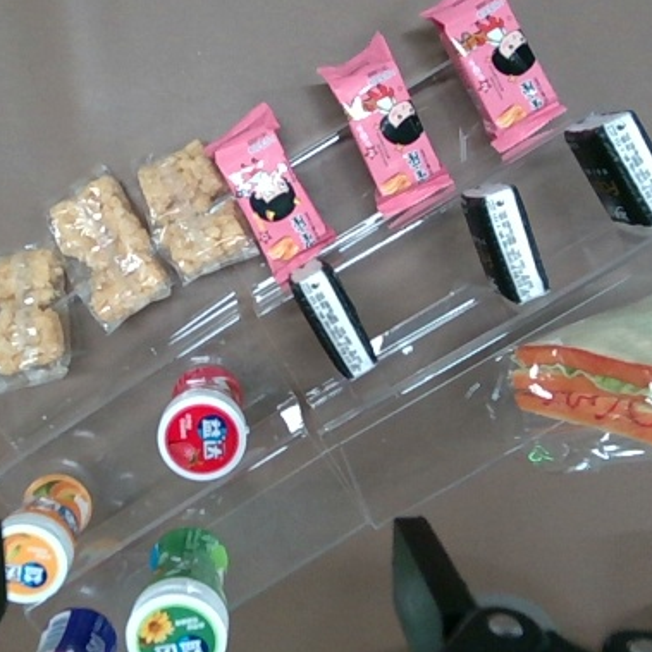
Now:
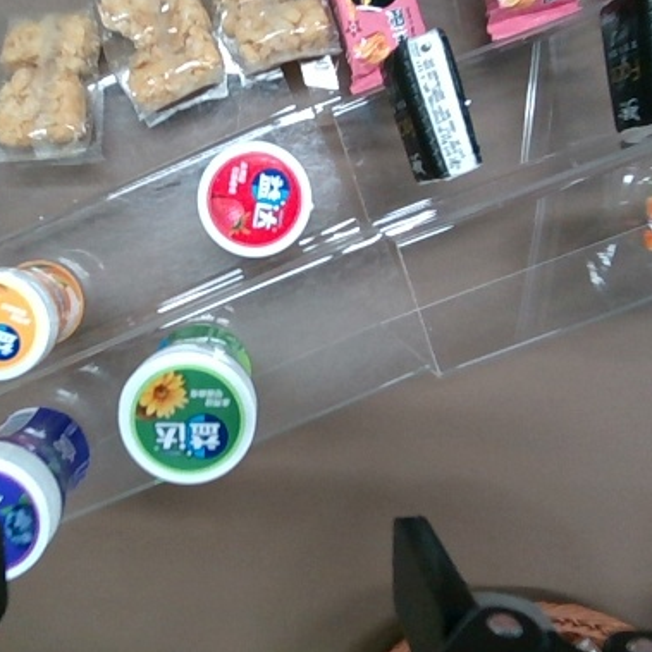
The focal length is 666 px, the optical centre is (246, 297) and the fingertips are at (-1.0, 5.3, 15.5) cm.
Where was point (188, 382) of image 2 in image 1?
[172, 616]
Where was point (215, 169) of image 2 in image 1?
[168, 420]
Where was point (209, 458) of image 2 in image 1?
out of view
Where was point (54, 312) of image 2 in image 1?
[67, 540]
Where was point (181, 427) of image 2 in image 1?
[173, 647]
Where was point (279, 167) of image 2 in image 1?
[215, 412]
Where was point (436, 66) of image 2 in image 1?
[326, 297]
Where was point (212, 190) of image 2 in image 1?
[168, 436]
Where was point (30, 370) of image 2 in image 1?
[58, 589]
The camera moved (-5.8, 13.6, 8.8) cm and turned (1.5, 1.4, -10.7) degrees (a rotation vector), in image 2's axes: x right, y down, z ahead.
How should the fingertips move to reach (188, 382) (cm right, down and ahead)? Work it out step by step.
Match in image 1: (172, 616)
Lens distortion: small
Corrected for the turn = (172, 616) rotated by (-1.5, -1.4, 10.7) degrees = (94, 618)
Shift in y = 618 - 382 = 236 px
Pixels from centre = 618 - 297 = 321 px
Depth = (focal length · move down - pixels from centre · move ahead) / shift = (666 · 13.6 - 321 · 8.8) / 236 = (9057.6 - 2824.8) / 236 = 6232.8 / 236 = 26.4 cm
Right of the camera = (x - centre x) · depth / focal length = (188 - 246) · 26.4 / 666 = -2.3 cm
Down from the camera = (y - centre y) · depth / focal length = (382 - 297) · 26.4 / 666 = 3.4 cm
Offset = (right, down, depth) - fingertips = (-2.3, 3.4, 26.4) - (-1.0, 5.3, 15.5) = (-1.3, -1.9, 10.9) cm
If I closed now, would that point be between the fingertips? no
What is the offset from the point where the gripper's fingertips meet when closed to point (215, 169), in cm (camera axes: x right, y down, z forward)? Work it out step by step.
Match in image 1: (168, 420)
Lens distortion: small
Corrected for the turn = (168, 420) rotated by (-1.5, -1.4, 10.7) degrees = (128, 420)
Shift in y = 420 - 169 = 251 px
Pixels from centre = 420 - 297 = 123 px
Depth = (focal length · move down - pixels from centre · move ahead) / shift = (666 · 13.6 - 123 · 8.8) / 251 = (9057.6 - 1082.4) / 251 = 7975.2 / 251 = 31.8 cm
Right of the camera = (x - centre x) · depth / focal length = (215 - 246) · 31.8 / 666 = -1.5 cm
Down from the camera = (y - centre y) · depth / focal length = (169 - 297) · 31.8 / 666 = -6.1 cm
Offset = (right, down, depth) - fingertips = (-1.5, -6.1, 31.8) - (-1.0, 5.3, 15.5) = (-0.5, -11.4, 16.3) cm
If I closed now, would that point be between the fingertips? no
